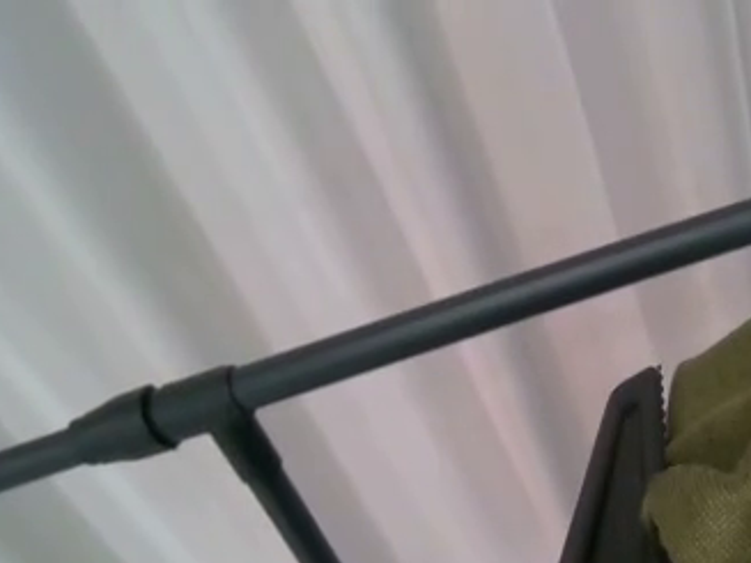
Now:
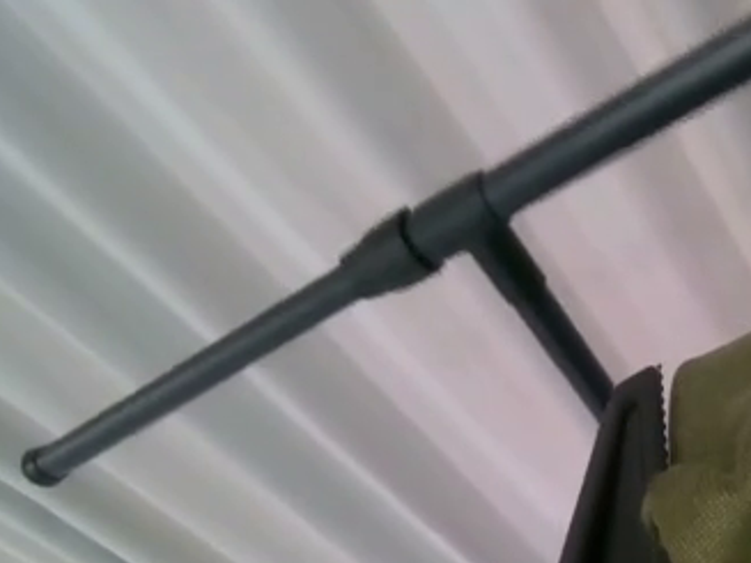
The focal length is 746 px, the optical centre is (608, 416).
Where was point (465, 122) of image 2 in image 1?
[226, 263]
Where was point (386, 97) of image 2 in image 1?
[144, 226]
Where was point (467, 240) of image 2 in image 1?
[209, 424]
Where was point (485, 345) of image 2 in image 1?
[216, 477]
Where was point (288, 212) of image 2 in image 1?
[2, 318]
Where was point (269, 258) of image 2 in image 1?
out of view
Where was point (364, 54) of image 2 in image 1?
[126, 183]
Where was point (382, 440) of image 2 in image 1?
out of view
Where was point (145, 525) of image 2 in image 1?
out of view
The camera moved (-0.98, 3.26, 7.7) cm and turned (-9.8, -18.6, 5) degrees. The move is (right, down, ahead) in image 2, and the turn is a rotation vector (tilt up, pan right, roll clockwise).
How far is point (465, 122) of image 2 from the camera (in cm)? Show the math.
Match in image 1: (226, 263)
Lens distortion: small
Without the rotation = (226, 263) rotated by (9.8, 18.6, -5) degrees = (470, 170)
Shift in y = 170 - 122 = 48 px
Pixels from centre = 170 - 416 = -246 px
Depth = (focal length * move down - pixels from centre * move ahead) / shift = (746 * 3.26 - (-246) * 7.7) / 48 = (2431.96 - (-1894.2)) / 48 = 4326.16 / 48 = 90.1 cm
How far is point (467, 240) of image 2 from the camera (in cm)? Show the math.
Match in image 1: (209, 424)
Lens distortion: small
Without the rotation = (209, 424) rotated by (9.8, 18.6, -5) degrees = (477, 322)
Shift in y = 322 - 240 = 82 px
Pixels from centre = 322 - 416 = -94 px
Depth = (focal length * move down - pixels from centre * move ahead) / shift = (746 * 3.26 - (-94) * 7.7) / 82 = (2431.96 - (-723.8)) / 82 = 3155.76 / 82 = 38.5 cm
